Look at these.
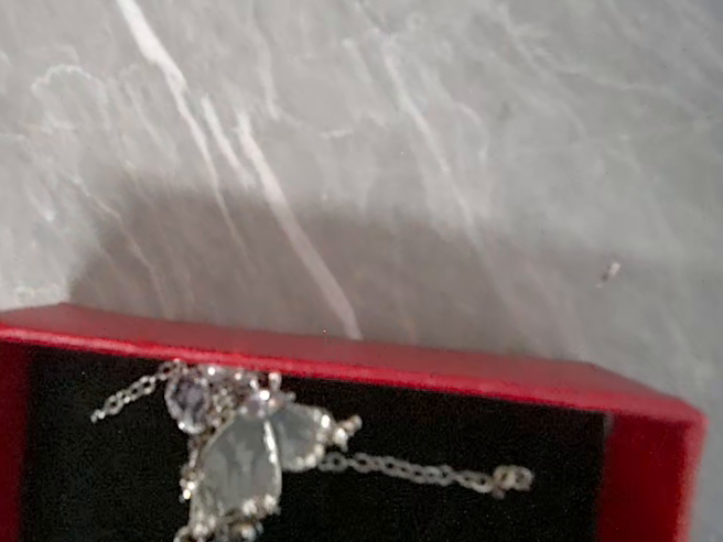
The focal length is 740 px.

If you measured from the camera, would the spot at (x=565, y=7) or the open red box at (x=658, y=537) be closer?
the open red box at (x=658, y=537)

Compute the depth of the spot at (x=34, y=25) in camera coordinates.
10.9 centimetres

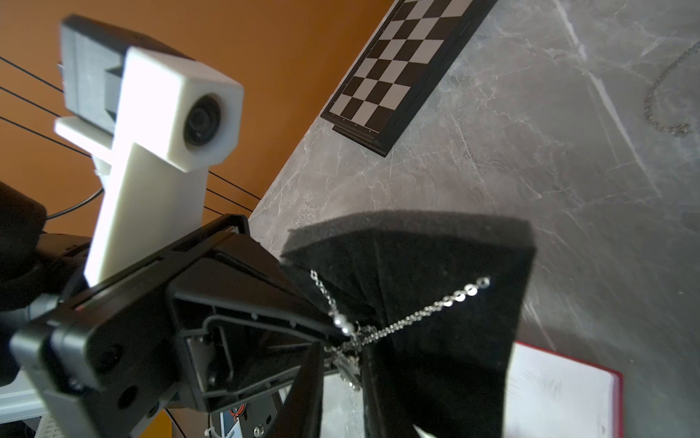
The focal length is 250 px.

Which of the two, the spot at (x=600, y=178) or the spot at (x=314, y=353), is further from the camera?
the spot at (x=600, y=178)

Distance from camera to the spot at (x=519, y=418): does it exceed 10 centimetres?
yes

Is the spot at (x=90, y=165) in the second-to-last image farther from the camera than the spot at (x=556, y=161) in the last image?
no

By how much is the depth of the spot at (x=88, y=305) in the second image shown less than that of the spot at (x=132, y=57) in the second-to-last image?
3.4 centimetres

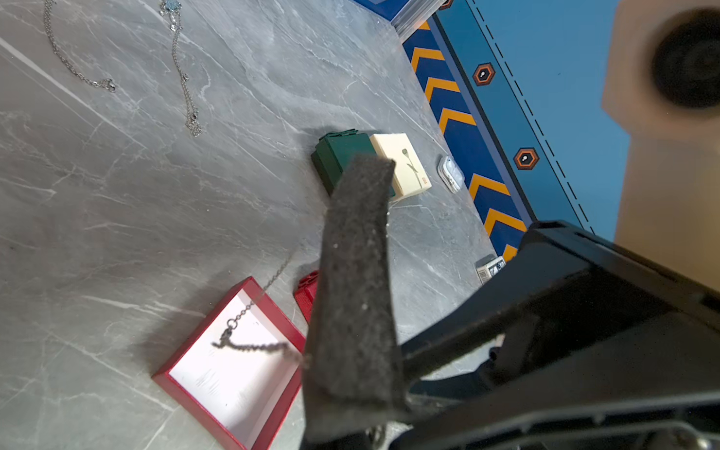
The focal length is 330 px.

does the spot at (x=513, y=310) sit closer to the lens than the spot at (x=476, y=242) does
yes

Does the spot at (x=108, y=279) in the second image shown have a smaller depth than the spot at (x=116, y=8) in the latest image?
yes

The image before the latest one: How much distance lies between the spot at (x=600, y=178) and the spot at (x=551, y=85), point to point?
11.2 centimetres

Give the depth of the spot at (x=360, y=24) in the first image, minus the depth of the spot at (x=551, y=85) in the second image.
-15.1 centimetres

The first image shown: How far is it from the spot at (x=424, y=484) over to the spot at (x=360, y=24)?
6.5 centimetres

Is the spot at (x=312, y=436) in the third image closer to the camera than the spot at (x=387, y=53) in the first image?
yes

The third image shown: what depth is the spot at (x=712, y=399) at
7.6 centimetres

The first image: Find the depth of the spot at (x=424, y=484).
11.2 centimetres

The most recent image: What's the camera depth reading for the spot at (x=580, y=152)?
65.7 centimetres

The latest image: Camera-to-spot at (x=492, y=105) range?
73.5 centimetres

